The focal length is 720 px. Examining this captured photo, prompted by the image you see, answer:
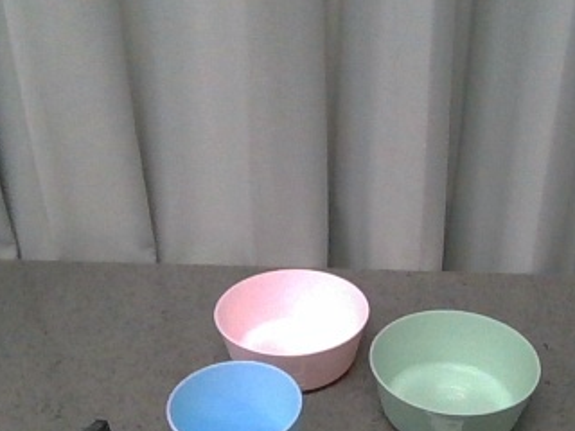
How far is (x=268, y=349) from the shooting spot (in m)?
0.581

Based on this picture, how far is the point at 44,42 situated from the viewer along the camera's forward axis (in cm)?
60.8

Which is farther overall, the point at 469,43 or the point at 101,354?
the point at 469,43

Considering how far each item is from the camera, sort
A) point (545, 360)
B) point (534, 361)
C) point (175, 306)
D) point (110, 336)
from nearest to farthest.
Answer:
1. point (534, 361)
2. point (545, 360)
3. point (110, 336)
4. point (175, 306)

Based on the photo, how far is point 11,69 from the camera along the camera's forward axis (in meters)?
0.653

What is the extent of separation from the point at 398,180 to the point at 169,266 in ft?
0.792

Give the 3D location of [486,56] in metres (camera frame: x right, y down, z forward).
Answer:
(0.177, -0.141, 0.641)

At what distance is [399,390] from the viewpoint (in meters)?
0.520

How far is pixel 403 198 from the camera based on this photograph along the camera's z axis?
0.673 meters

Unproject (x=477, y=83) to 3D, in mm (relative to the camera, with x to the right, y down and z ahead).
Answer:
(173, -119, 653)

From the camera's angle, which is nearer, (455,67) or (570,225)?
(455,67)

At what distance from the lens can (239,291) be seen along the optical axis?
0.587 m

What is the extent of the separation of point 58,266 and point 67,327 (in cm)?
11.7

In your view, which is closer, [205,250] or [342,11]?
[342,11]

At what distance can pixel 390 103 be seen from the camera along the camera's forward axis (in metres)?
0.633

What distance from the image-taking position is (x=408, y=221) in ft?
2.240

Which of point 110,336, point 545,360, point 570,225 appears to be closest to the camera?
point 545,360

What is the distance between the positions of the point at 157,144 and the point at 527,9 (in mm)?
348

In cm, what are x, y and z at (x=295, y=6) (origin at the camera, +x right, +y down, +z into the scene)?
(0.8, -16.9, 59.9)

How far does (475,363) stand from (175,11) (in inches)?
14.83

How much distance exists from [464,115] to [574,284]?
0.194 m

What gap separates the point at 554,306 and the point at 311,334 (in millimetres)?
229

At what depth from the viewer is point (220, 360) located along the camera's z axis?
0.575 m
